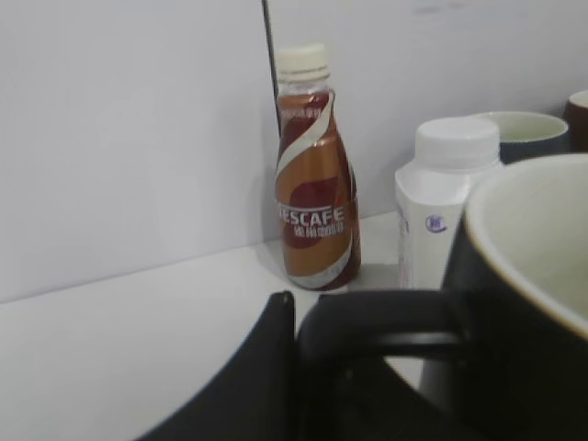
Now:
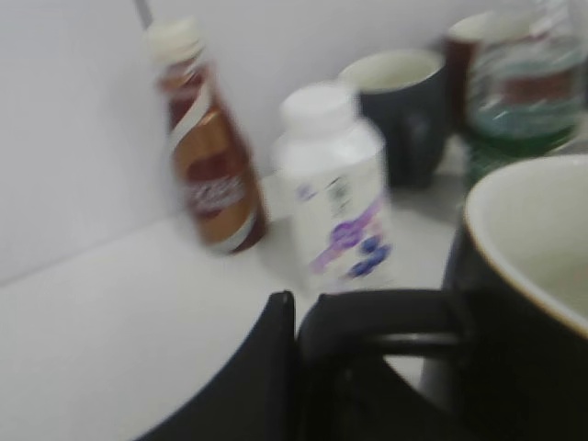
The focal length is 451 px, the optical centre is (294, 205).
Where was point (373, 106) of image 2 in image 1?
hidden
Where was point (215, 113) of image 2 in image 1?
[331, 138]
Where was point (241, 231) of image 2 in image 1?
[333, 267]
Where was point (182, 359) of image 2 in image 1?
hidden
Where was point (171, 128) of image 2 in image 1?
[284, 147]
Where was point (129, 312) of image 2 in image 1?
[205, 334]
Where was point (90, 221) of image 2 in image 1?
[177, 238]
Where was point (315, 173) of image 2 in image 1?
[447, 204]
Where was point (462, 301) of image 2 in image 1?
on the gripper
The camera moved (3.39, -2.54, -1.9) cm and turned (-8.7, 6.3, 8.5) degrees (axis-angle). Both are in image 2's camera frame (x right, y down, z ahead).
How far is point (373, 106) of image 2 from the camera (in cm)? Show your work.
Match in image 1: hidden, so can't triangulate
Depth by eye: about 32.6 cm
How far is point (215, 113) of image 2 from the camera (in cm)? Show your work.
Match in image 1: (331, 138)
Lens distortion: small
Without the rotation = (331, 138) rotated by (8.7, -6.3, -8.5) degrees = (266, 65)
Parallax in x = 266 - 215 = 51 px
Pixels from centre = 266 - 294 = -28 px
Depth = (focal length * move right - pixels from centre * move ahead) / parallax = (451 * 3.39 - (-28) * (-1.9)) / 51 = (1528.89 - 53.2) / 51 = 1475.69 / 51 = 28.9 cm
